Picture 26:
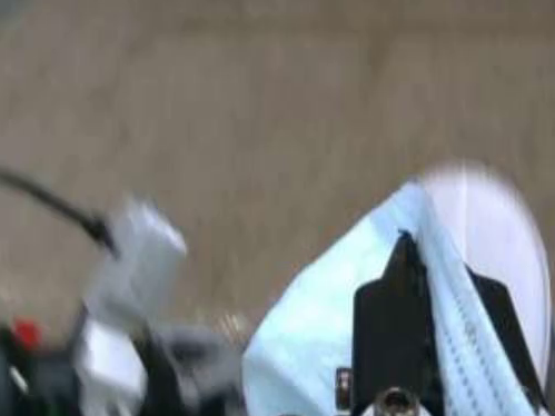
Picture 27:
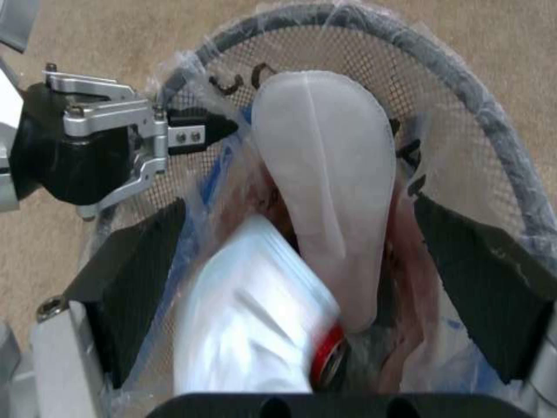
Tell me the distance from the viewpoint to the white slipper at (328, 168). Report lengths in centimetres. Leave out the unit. 21.9
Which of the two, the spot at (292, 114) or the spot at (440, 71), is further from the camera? spot at (292, 114)
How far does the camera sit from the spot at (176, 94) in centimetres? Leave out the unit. 18.4
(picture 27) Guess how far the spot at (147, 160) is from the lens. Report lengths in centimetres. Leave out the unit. 16.5
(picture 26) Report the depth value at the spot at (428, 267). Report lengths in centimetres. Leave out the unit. 11.9
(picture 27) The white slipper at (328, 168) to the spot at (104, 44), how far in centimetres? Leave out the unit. 68.8
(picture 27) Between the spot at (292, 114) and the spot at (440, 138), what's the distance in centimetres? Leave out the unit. 9.4
